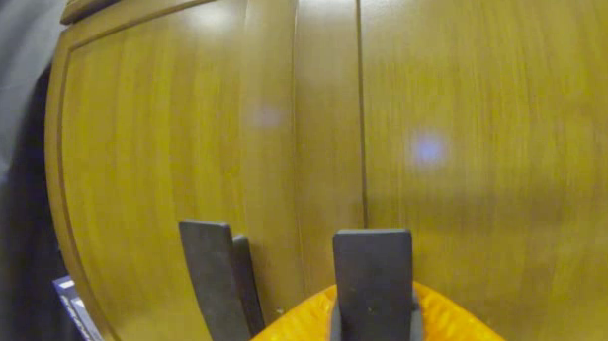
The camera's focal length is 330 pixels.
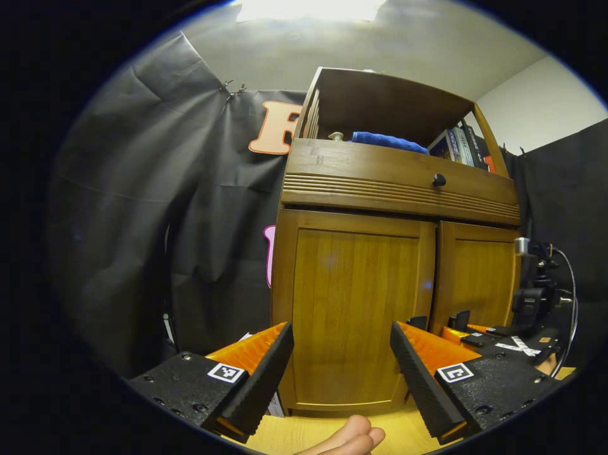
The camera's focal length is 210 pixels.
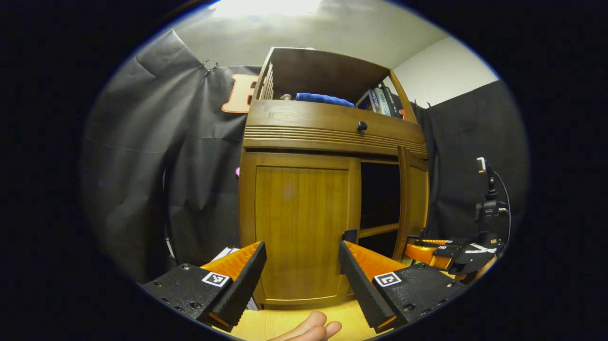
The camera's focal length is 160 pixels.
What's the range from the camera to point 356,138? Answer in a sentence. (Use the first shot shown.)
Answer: From the look of it, point 356,138 is 5.9 inches from the camera.
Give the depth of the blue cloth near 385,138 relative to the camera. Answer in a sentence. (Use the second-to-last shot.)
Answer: Looking through the camera, the blue cloth near 385,138 is about 14.4 inches away.
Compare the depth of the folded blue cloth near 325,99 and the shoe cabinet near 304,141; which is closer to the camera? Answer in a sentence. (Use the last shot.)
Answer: For the folded blue cloth near 325,99 versus the shoe cabinet near 304,141, closer to the camera is the shoe cabinet.
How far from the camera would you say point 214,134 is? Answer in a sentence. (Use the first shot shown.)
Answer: Point 214,134 lies at roughly 7.1 inches from the camera.
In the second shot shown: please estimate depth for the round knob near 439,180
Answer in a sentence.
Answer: The camera sees the round knob near 439,180 at a depth of 11.5 inches.
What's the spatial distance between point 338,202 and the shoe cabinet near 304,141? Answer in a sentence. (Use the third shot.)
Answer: The vector from point 338,202 to the shoe cabinet near 304,141 has a length of 6.7 inches.
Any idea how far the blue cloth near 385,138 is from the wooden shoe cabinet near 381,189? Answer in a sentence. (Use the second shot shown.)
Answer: The vector from the blue cloth near 385,138 to the wooden shoe cabinet near 381,189 has a length of 6.0 inches.
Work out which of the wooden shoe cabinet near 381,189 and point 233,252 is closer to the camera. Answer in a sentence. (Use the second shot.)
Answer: Of the wooden shoe cabinet near 381,189 and point 233,252, nearest the camera position is the wooden shoe cabinet near 381,189.
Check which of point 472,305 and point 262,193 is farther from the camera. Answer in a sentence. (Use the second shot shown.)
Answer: From the camera's viewpoint, the farther of point 472,305 and point 262,193 is point 262,193.
